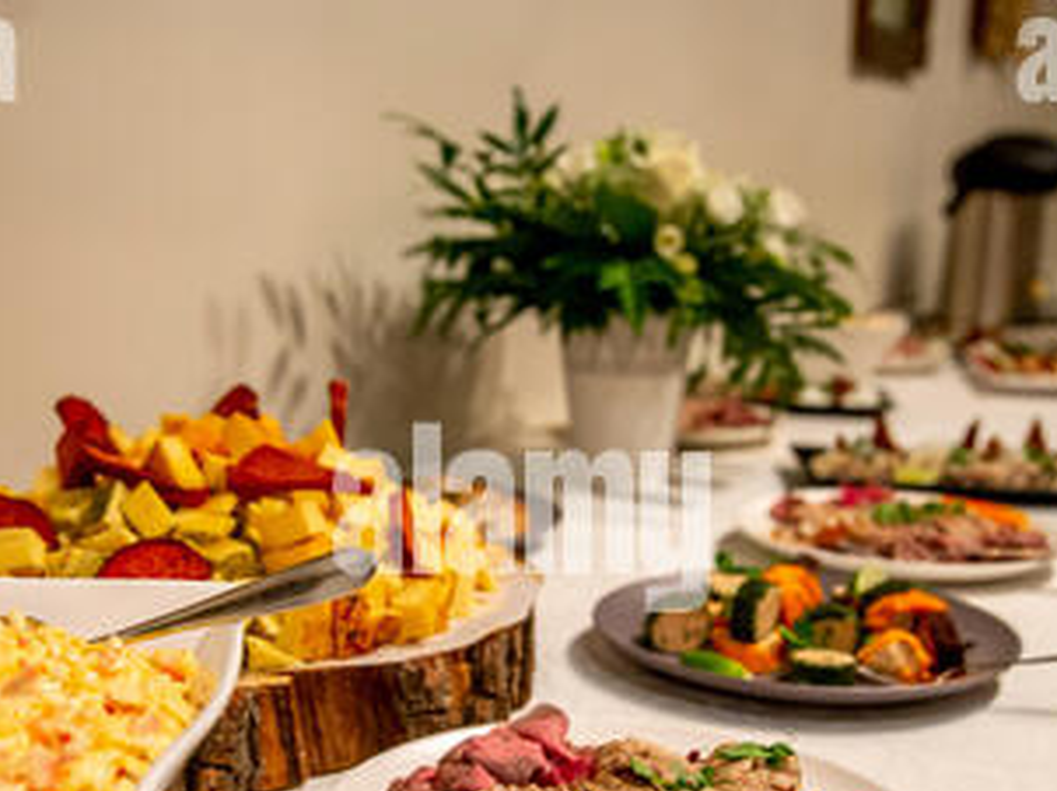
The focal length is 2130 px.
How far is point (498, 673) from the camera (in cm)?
122.1
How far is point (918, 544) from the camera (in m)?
1.596
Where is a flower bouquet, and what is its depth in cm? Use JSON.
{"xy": [624, 267], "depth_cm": 174.8}
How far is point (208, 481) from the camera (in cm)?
122.6
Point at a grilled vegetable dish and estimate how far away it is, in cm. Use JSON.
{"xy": [810, 628], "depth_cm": 134.2}
